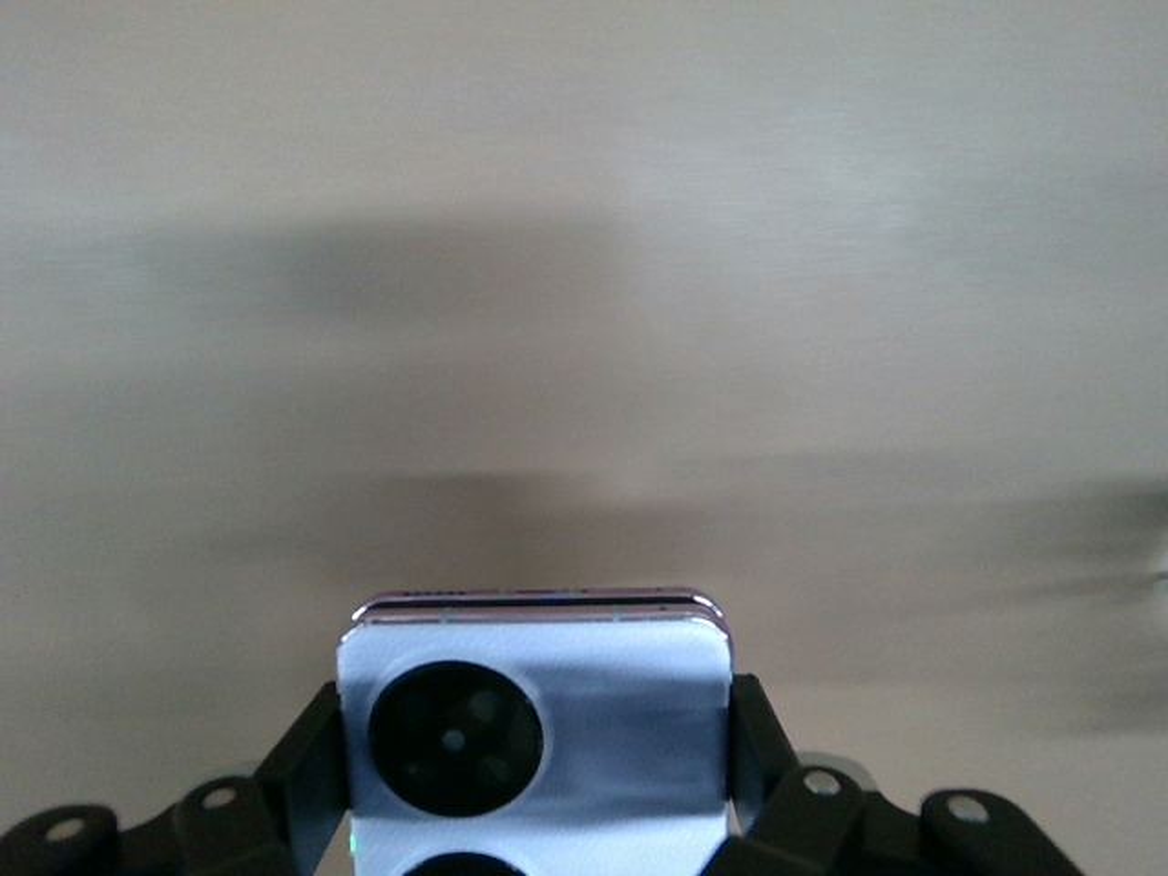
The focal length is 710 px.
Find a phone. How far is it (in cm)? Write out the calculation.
Location: (537, 730)
Edge pixels: (345, 731), (727, 731)
Span in pixels = 727 - 345 = 382 px
True span ~ 7.2 cm
Depth = focal length * true span / span in pixels = 710 * 7.2 / 382 = 13.4 cm
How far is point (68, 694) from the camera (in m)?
0.27
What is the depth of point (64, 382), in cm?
23.8
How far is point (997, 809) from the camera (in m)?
0.10
